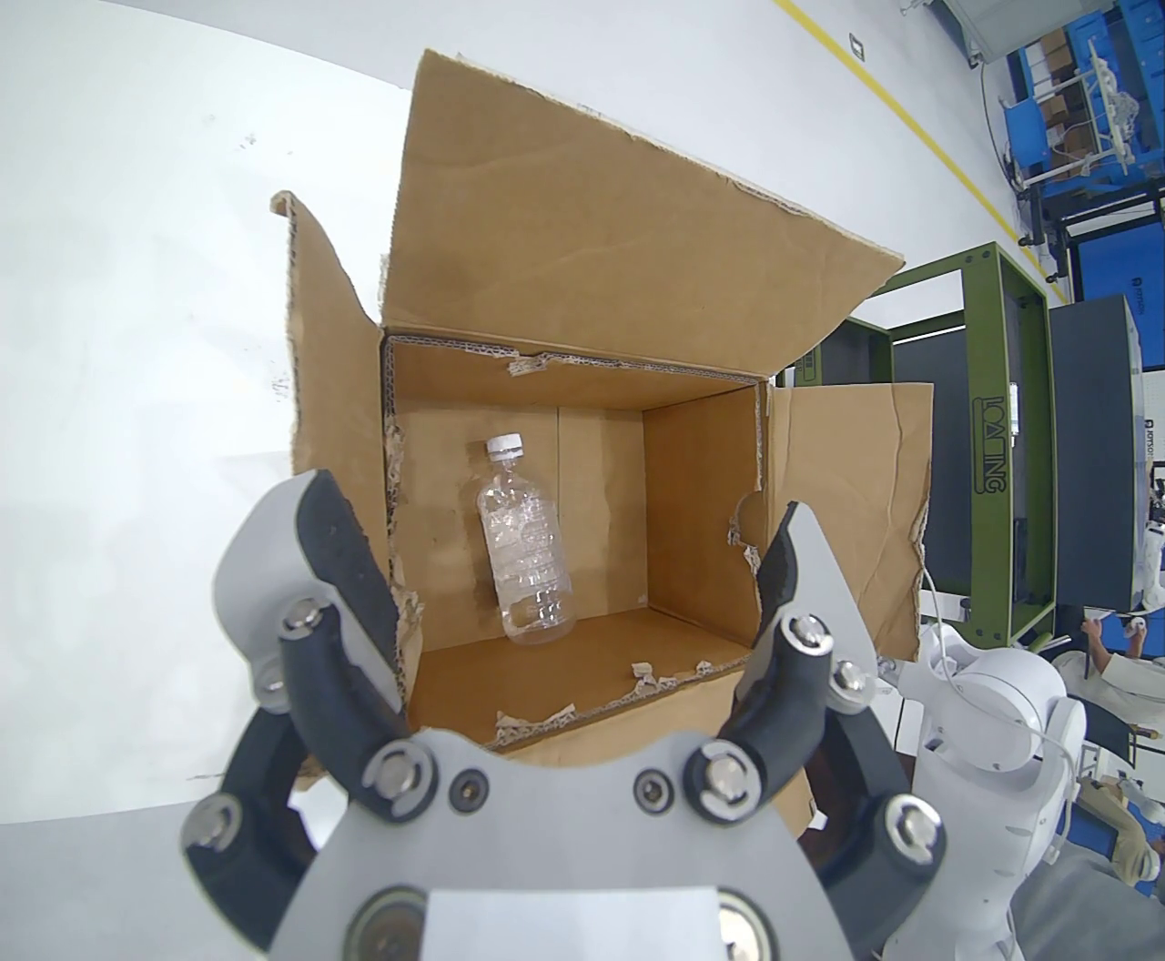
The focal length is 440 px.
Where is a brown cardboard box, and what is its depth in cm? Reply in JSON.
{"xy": [584, 288], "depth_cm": 22.4}
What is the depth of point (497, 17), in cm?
106.1
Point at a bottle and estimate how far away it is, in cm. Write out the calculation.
Position in the image: (520, 519)
Opposite edges: (488, 546), (559, 531)
Span in the image = √((559 - 488)² + (546 - 531)²) = 73 px
Actual span ≈ 6.3 cm
Depth = focal length × actual span / span in the image = 440 × 6.3 / 73 = 38.0 cm
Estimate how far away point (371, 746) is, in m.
0.066
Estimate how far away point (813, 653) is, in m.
0.078
